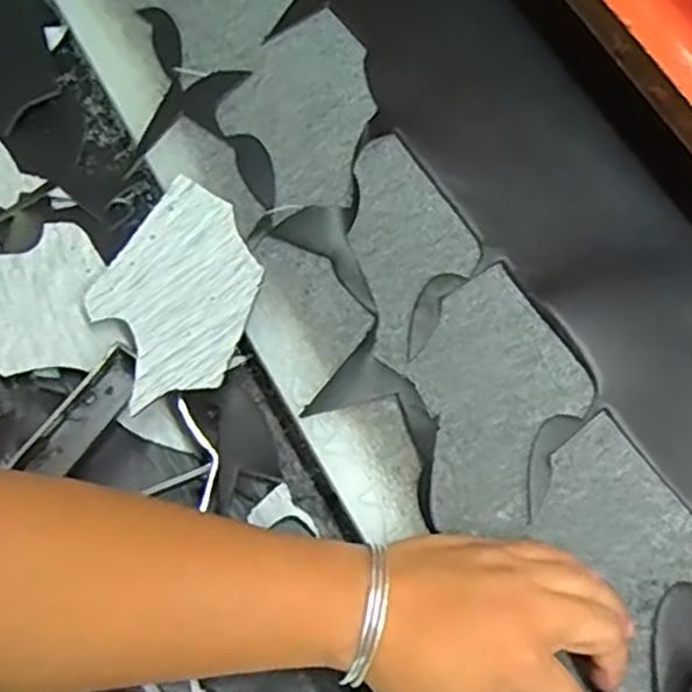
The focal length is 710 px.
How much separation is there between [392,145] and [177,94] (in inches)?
5.50

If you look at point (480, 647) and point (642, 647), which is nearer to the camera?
point (480, 647)

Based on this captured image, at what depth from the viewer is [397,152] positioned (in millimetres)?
445

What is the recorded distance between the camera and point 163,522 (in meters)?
0.323

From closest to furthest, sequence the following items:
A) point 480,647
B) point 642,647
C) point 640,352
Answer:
point 480,647 < point 642,647 < point 640,352

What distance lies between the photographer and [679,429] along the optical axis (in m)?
0.395

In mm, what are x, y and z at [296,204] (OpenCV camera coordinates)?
(-30, -86, 432)

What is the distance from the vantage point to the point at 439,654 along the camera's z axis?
0.307m

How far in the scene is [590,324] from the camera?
1.352ft

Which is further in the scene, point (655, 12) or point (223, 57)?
point (223, 57)

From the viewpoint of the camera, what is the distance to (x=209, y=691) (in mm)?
368

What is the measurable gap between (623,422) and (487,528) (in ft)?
0.320

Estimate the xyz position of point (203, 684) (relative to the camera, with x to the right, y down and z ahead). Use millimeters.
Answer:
(-74, 176, 370)

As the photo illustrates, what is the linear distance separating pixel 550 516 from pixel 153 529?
20.7cm

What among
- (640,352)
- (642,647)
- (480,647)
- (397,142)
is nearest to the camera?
(480,647)

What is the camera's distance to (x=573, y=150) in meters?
0.452

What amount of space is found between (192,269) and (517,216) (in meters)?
0.198

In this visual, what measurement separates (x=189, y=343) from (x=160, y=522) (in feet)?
0.373

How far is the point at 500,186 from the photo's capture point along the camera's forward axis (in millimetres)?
440

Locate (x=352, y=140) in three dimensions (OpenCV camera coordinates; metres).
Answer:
(0.004, -0.129, 0.446)

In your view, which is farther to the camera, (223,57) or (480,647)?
(223,57)

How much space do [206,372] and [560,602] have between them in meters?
0.210

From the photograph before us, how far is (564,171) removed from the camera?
445 mm
